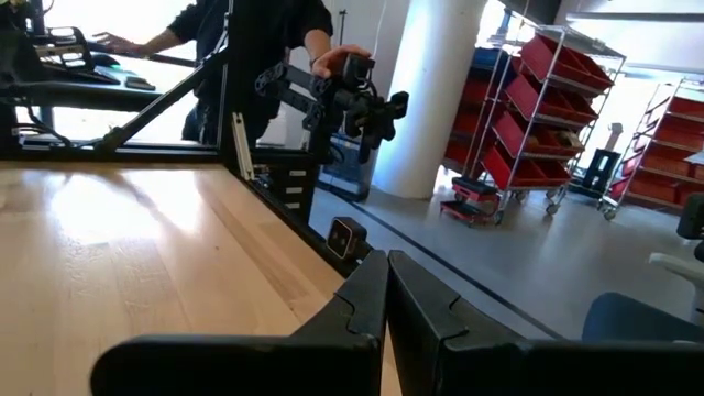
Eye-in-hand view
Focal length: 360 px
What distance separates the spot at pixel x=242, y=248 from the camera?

18.4 in

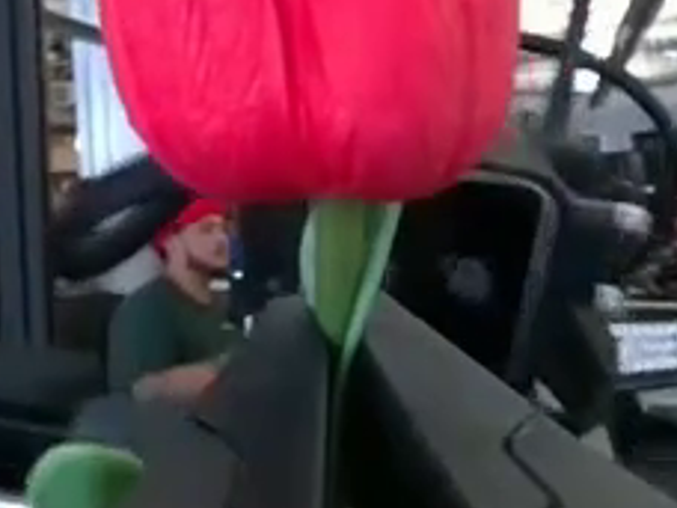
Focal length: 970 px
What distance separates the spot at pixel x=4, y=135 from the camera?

21.4 in

